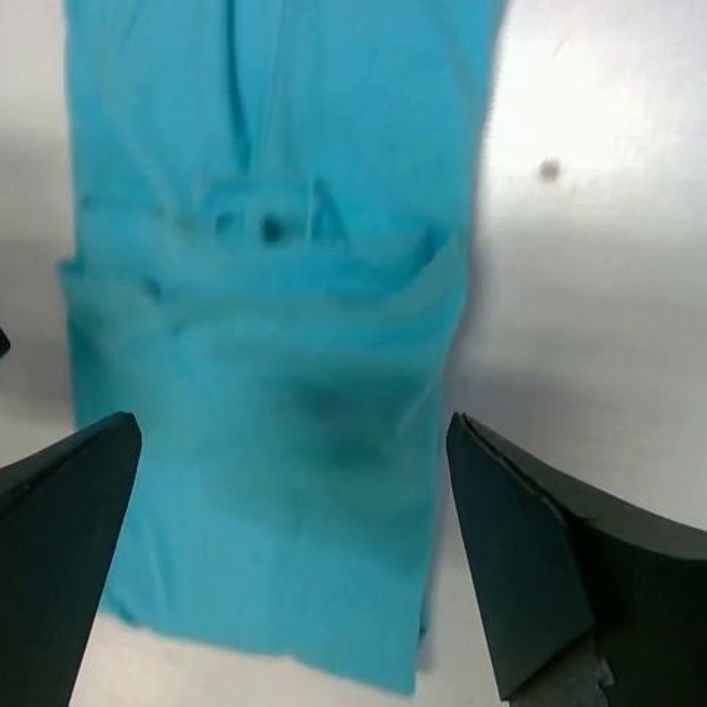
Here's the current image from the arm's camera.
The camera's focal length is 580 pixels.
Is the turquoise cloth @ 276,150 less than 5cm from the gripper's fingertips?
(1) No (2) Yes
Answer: (1) No
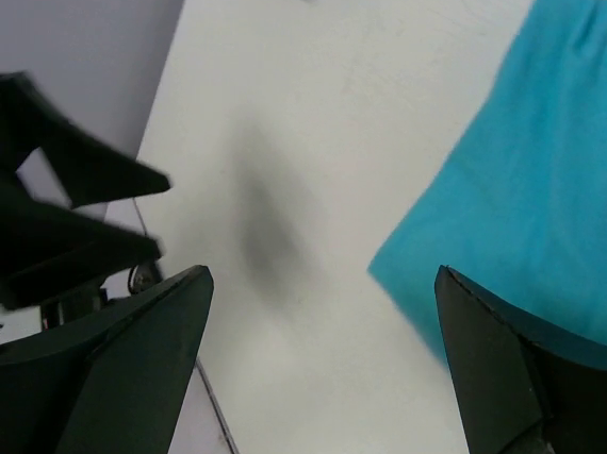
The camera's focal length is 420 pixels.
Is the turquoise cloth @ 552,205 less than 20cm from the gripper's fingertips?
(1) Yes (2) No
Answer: (1) Yes
